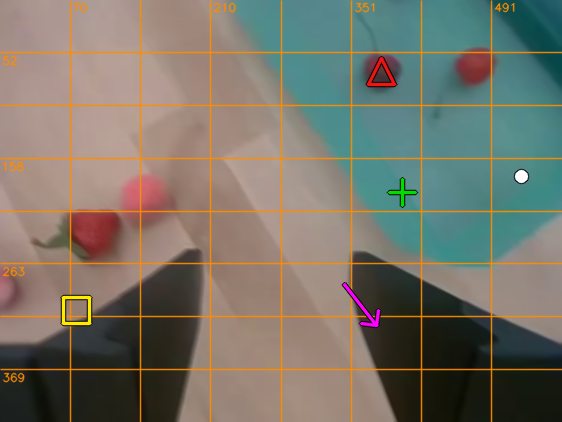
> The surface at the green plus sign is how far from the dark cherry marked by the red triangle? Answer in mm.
86
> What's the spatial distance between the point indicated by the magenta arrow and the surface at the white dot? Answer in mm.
239
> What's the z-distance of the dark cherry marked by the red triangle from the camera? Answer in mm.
272
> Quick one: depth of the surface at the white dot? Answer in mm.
279
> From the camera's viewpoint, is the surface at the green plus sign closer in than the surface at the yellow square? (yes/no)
No
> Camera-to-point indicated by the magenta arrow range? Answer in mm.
95
